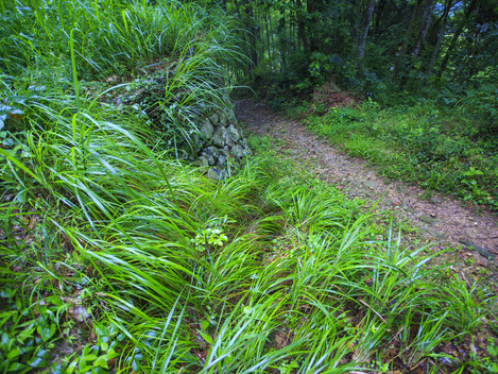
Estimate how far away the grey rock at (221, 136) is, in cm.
354.8
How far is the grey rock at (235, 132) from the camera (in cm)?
400.8
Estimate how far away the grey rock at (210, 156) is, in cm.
325.1
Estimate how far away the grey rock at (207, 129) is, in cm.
328.3
